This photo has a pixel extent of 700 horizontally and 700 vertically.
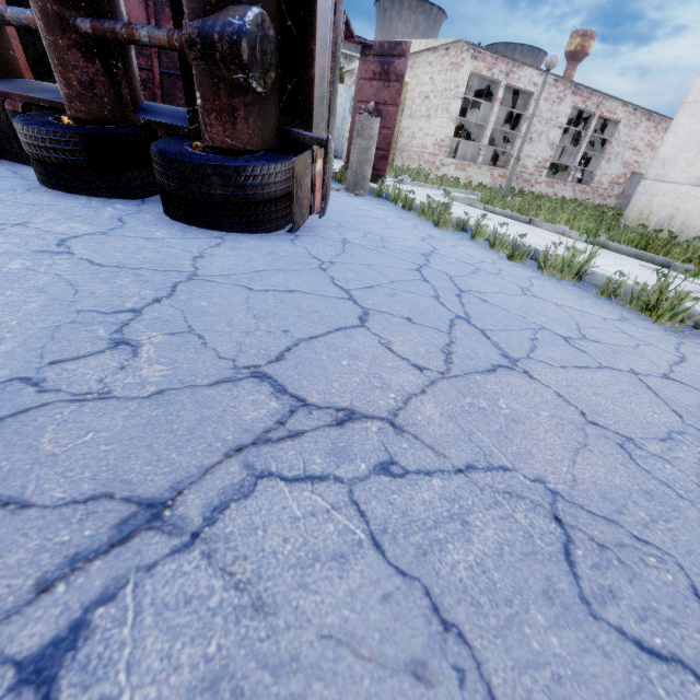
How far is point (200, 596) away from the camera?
0.73 m

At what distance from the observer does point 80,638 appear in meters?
0.64

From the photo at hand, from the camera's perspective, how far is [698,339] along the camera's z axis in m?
2.75

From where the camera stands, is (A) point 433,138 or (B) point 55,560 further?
(A) point 433,138

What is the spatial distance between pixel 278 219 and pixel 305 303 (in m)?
1.67

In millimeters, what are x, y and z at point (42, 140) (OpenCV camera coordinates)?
(-2789, -1897, 3170)

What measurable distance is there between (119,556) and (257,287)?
1663 millimetres

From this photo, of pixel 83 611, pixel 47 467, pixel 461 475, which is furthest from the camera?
pixel 461 475

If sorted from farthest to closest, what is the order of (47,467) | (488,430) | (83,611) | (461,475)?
1. (488,430)
2. (461,475)
3. (47,467)
4. (83,611)

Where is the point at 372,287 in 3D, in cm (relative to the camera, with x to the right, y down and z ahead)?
(16, -46, 255)

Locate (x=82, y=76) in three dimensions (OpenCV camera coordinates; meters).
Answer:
(-2.48, -2.54, 3.25)

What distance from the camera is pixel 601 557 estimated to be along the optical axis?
96 centimetres

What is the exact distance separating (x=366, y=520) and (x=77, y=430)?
88 centimetres

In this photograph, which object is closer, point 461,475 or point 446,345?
point 461,475

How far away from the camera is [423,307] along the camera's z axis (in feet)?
7.75

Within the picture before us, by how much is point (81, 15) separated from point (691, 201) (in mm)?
9562

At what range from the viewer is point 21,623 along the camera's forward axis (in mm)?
642

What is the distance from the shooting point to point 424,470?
44.1 inches

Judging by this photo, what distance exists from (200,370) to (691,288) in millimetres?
5725

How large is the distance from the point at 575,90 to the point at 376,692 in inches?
896

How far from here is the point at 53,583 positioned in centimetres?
70

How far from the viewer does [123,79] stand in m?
3.33

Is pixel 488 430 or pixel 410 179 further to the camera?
pixel 410 179
